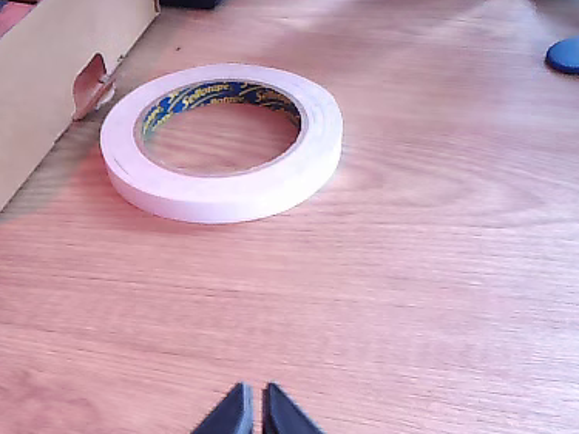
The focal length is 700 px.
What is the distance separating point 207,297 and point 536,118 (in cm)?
18.9

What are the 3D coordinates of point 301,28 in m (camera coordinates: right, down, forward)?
(0.007, -0.112, 0.425)

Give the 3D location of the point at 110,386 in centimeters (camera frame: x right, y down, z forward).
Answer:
(-6.0, 5.7, 23.1)

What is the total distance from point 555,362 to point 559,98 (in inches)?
6.69

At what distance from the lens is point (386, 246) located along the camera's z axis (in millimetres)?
282

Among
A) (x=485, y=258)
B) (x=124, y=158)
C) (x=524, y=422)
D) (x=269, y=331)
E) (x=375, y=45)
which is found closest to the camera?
(x=524, y=422)

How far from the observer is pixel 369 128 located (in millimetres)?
344

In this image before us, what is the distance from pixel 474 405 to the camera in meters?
0.226

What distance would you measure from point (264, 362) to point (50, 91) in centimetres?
17.1

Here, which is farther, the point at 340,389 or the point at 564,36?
the point at 564,36

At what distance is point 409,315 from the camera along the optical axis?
25.4 centimetres

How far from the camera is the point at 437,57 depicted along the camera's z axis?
0.395 meters

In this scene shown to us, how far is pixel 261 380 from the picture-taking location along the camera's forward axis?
23.3 centimetres

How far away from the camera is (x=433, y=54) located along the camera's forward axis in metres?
0.398

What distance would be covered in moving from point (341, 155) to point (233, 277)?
0.297 ft

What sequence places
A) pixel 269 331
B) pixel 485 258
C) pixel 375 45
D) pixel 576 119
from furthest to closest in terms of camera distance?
pixel 375 45
pixel 576 119
pixel 485 258
pixel 269 331

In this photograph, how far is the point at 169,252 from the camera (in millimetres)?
280

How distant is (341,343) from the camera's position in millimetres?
244

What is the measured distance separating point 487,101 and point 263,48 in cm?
12.8

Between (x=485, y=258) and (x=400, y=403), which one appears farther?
(x=485, y=258)

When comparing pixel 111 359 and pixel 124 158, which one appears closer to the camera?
pixel 111 359

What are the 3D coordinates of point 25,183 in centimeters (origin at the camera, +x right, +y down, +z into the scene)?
(-12.0, -1.6, 31.4)

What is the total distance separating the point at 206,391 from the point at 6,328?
80 mm
